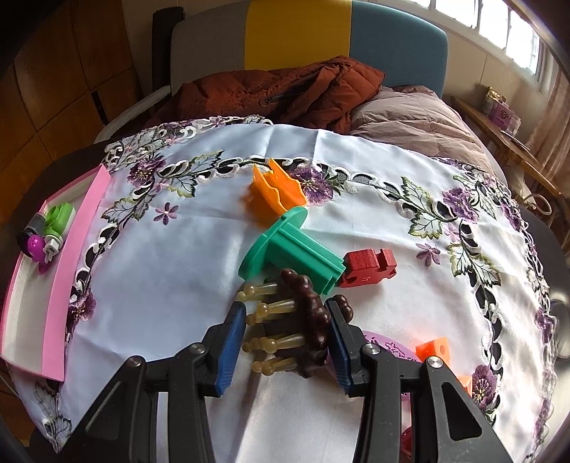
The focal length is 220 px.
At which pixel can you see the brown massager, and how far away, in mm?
(306, 310), 98 mm

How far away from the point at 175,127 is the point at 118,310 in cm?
30.9

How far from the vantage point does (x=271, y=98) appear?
452mm

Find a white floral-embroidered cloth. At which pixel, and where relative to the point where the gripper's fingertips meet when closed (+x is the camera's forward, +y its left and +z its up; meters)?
(200,264), offset (0.046, 0.072, 0.024)

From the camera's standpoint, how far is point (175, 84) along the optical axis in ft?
2.22

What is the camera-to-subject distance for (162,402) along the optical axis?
0.11 metres

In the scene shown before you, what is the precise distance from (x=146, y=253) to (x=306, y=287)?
0.520 feet

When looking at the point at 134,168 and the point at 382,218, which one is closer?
the point at 382,218

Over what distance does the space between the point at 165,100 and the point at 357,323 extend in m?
1.12

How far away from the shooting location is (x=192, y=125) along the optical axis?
1.011 ft

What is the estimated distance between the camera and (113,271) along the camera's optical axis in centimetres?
16.6

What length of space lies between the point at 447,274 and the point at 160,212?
0.29m

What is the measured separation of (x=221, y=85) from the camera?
1.698ft

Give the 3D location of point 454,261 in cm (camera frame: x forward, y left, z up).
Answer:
(17.3, -17.4, -1.2)

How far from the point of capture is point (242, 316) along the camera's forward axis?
0.348ft

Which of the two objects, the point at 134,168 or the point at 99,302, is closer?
the point at 99,302

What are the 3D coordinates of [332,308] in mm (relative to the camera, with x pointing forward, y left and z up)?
(103, -24, -29)

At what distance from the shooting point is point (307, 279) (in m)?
0.11

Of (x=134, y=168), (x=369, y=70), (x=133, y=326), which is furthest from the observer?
(x=369, y=70)
